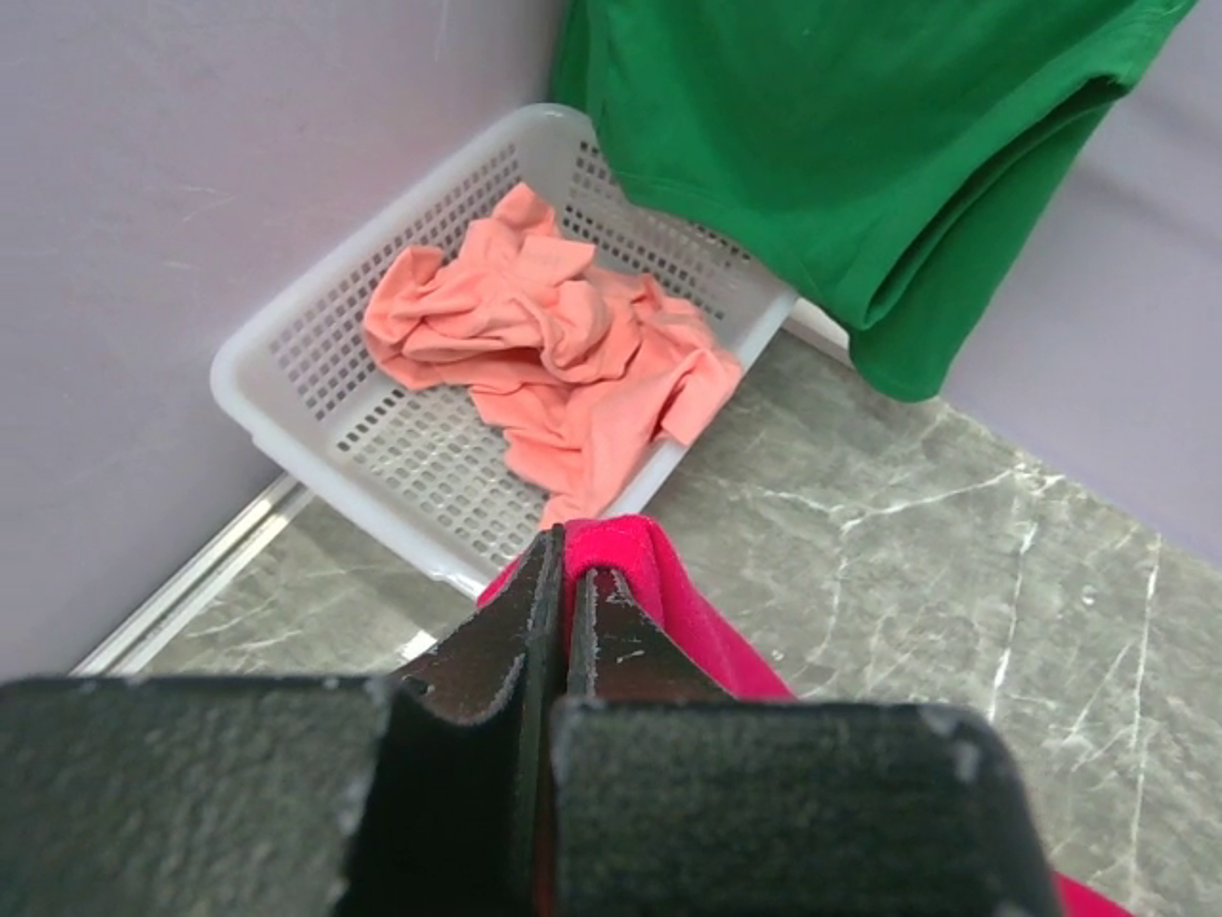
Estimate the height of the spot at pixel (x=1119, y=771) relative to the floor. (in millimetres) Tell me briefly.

Its height is 0 millimeters.

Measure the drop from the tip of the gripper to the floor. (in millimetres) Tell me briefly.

The drop is 358 millimeters.

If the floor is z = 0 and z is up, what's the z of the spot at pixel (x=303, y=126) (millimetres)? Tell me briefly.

It's 197 millimeters up.

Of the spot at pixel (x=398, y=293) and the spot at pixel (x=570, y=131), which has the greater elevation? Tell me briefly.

It's the spot at pixel (x=570, y=131).

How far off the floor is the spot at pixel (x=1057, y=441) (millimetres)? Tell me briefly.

Its height is 21 millimeters.

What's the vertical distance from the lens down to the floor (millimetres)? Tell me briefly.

It's 499 millimeters up.

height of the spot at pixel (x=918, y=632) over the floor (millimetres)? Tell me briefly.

It's 0 millimeters up.

